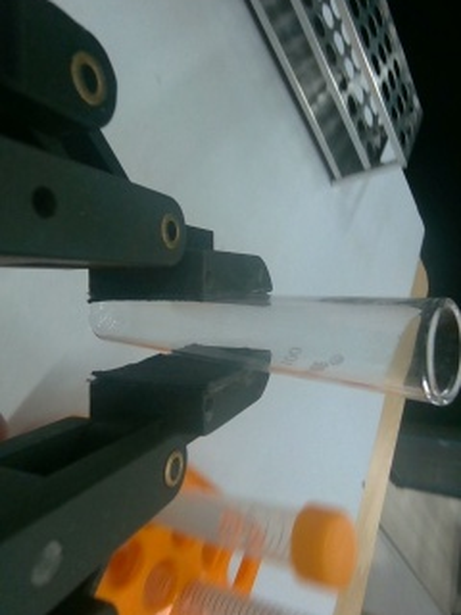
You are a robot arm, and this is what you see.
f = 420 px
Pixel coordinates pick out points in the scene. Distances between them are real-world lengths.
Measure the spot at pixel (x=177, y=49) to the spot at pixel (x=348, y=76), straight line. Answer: 6.6 inches.
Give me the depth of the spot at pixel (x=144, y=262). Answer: 2.7 inches.
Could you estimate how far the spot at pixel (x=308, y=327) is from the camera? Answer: 2.9 inches.
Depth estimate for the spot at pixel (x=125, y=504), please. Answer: 2.5 inches.
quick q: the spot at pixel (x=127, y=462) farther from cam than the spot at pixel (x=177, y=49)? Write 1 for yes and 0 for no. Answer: 0
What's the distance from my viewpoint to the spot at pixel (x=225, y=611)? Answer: 6.4 inches.
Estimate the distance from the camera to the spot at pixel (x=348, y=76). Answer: 13.9 inches.
